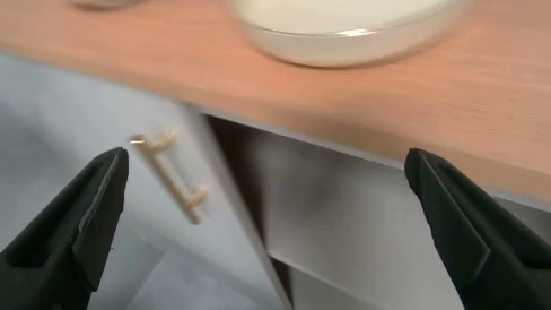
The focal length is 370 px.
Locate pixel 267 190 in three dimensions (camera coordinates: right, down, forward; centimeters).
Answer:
(-1.6, 6.1, 63.6)

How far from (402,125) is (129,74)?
0.187 meters

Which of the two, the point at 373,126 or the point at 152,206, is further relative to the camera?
the point at 152,206

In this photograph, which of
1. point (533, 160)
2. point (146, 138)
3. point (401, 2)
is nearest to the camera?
point (533, 160)

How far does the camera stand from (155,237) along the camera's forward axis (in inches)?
32.23

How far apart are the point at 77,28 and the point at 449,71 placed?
29.7 cm

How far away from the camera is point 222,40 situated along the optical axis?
0.266 m

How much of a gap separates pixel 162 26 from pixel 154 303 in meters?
0.876

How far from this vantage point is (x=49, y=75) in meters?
0.358

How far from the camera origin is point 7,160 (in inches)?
23.13

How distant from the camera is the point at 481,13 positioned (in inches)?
9.52

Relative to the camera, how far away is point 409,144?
18.4 centimetres

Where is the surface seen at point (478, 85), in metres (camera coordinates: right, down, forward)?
(0.103, -0.036, 0.201)

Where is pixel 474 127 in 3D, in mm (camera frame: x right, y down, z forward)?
(93, -13, 183)

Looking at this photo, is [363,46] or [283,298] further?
[283,298]

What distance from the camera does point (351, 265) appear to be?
0.531 meters

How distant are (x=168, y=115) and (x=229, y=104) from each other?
0.100 metres

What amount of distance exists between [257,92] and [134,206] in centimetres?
53.2

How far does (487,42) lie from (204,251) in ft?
1.822

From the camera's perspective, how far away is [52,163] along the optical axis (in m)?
0.662

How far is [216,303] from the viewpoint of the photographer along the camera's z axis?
3.086 ft

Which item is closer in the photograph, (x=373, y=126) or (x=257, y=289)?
(x=373, y=126)

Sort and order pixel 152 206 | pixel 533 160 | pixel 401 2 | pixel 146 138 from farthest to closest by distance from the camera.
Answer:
pixel 152 206 → pixel 146 138 → pixel 401 2 → pixel 533 160
